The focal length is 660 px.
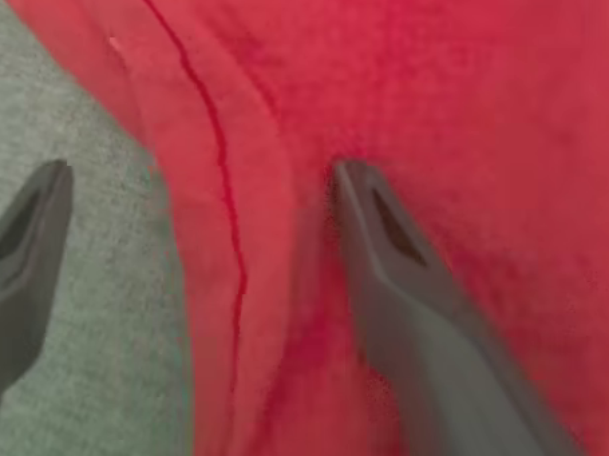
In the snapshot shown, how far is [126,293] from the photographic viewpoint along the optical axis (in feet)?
0.39

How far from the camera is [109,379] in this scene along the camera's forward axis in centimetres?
11.2

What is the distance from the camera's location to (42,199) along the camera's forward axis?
0.302 ft

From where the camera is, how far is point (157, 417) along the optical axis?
4.42 inches

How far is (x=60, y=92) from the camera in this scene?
12.8 cm

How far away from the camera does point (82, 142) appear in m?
0.13
